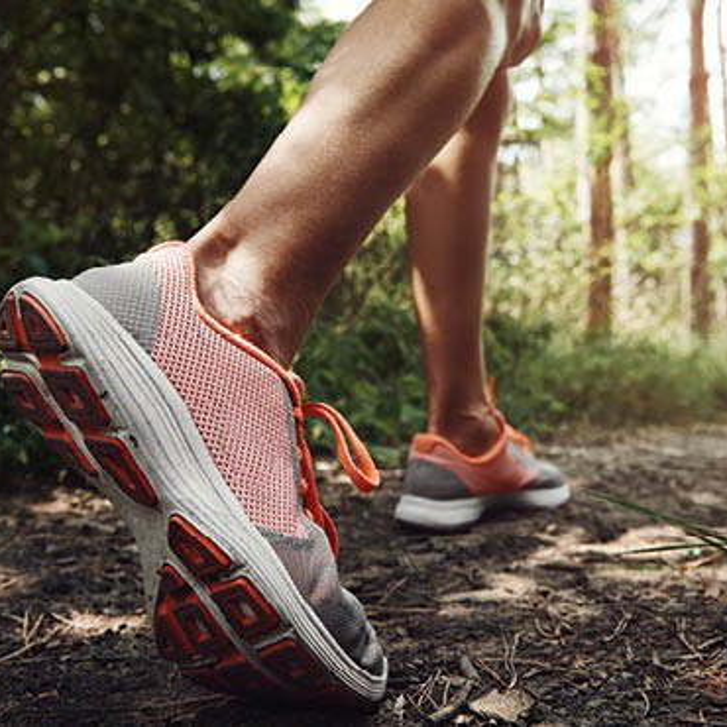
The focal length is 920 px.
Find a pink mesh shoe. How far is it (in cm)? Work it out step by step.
Position in the image: (199, 474)
Opposite edges: (73, 281), (344, 702)
Span in the image = √((344 - 73)² + (702 - 281)²) = 501 px
Real span ≈ 23.3 cm
Depth = focal length · real span / span in the image = 920 · 23.3 / 501 = 42.8 cm
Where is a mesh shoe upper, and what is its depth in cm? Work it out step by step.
Position in the image: (236, 425)
Opposite edges: (138, 260), (382, 661)
Span in the image = √((382 - 138)² + (661 - 260)²) = 469 px
Real span ≈ 23.1 cm
Depth = focal length · real span / span in the image = 920 · 23.1 / 469 = 45.3 cm
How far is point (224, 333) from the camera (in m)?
0.46
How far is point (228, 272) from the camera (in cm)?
48.0
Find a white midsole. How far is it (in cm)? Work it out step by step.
Position in the image: (177, 474)
Opposite edges: (36, 278), (366, 698)
Span in the image = √((366 - 36)² + (698 - 278)²) = 534 px
Real span ≈ 24.6 cm
Depth = focal length · real span / span in the image = 920 · 24.6 / 534 = 42.4 cm
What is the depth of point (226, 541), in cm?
40.7
